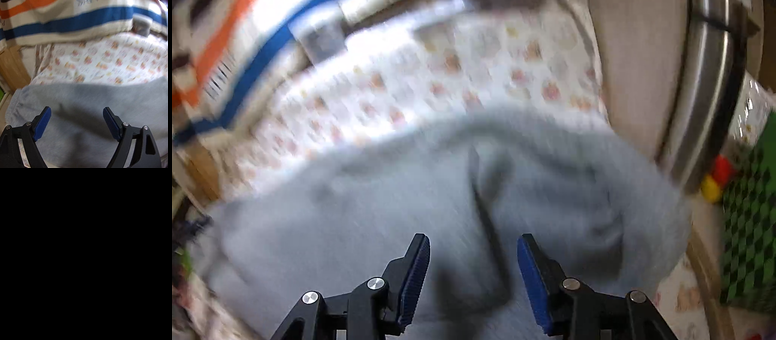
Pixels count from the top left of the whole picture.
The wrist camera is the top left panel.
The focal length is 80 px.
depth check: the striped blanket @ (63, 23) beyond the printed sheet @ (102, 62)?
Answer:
no
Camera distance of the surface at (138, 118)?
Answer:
0.134 metres
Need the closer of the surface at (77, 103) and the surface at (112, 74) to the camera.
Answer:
the surface at (77, 103)
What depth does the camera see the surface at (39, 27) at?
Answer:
0.232 metres
